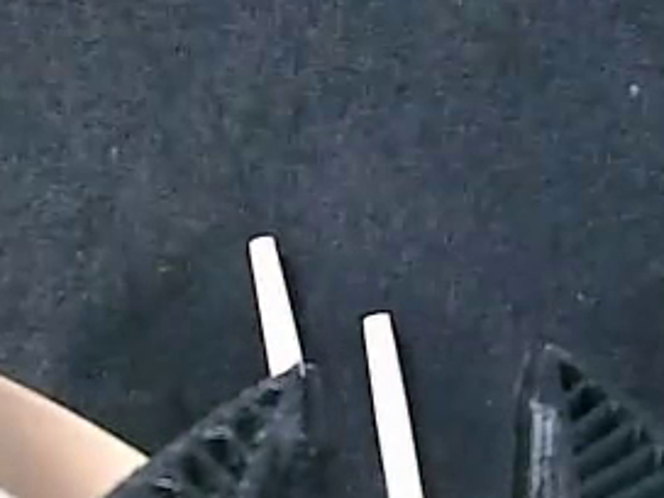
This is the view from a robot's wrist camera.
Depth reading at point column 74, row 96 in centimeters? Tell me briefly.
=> Depth: 20.6 centimeters.
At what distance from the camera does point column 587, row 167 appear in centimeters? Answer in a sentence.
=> Point column 587, row 167 sits about 18.7 centimeters away.
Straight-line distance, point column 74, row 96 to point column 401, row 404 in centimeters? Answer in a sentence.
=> The distance is about 8.2 centimeters.
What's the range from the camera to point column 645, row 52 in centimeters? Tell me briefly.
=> Maybe 19.0 centimeters.
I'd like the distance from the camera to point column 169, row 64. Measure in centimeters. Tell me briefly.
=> Maybe 20.4 centimeters.
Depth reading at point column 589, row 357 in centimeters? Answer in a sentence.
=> The depth is 18.0 centimeters.
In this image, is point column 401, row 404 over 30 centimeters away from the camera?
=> No.
